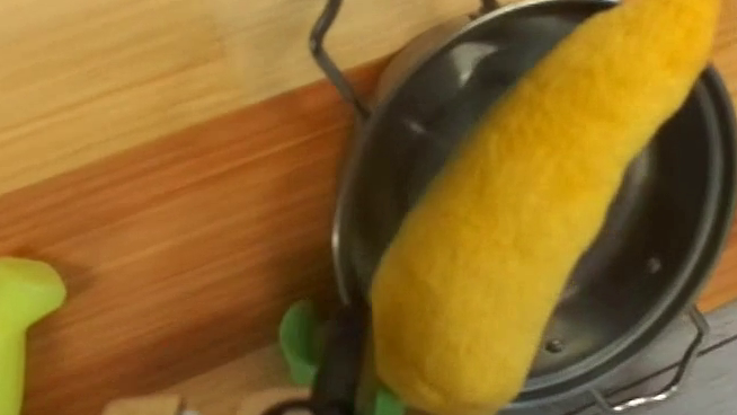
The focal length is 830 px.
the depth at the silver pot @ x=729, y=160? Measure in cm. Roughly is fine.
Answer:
20 cm
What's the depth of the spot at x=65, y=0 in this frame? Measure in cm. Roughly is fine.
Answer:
18 cm
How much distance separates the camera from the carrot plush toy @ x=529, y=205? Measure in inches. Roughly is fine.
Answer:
6 in
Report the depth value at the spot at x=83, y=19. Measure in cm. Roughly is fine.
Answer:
18 cm
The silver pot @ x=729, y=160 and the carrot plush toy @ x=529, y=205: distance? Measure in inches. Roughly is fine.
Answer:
3 in
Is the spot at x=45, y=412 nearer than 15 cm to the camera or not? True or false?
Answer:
False
